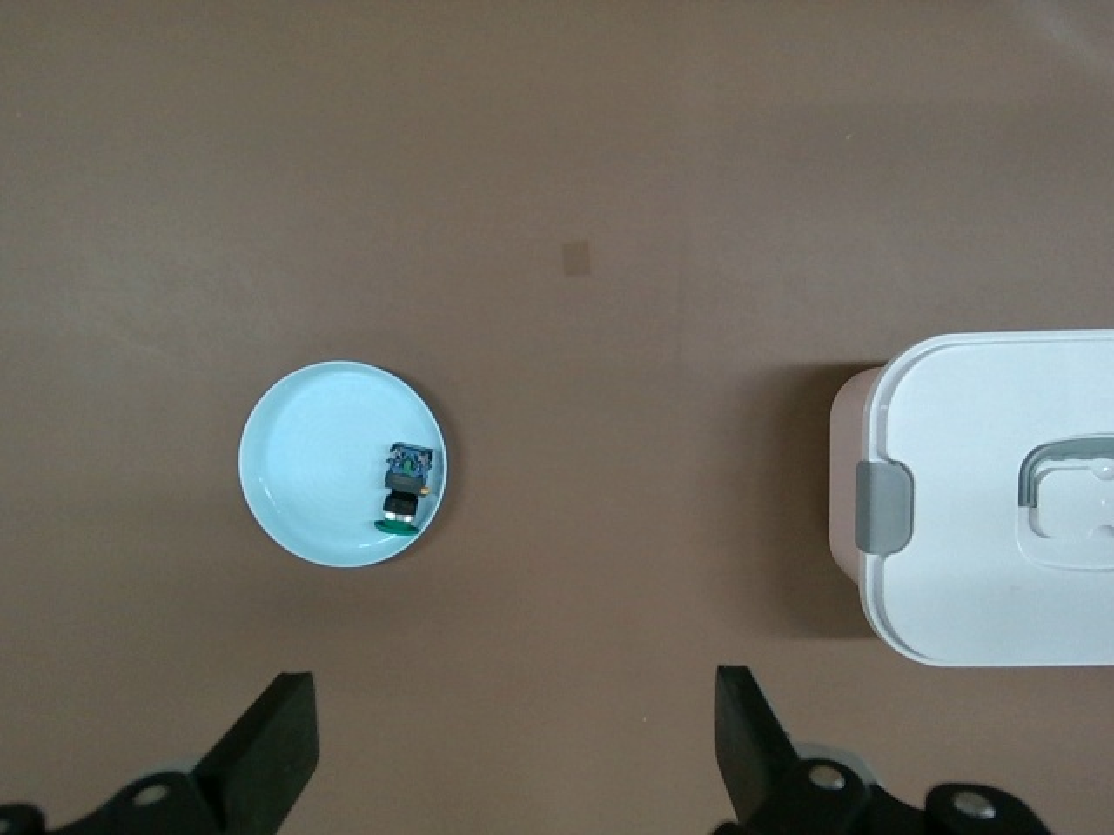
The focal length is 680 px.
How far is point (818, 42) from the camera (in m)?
0.58
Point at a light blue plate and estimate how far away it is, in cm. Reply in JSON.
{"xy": [322, 430], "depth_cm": 60.9}
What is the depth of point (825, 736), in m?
0.63
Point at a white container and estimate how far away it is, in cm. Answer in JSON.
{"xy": [972, 505], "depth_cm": 46.1}
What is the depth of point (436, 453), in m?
0.60
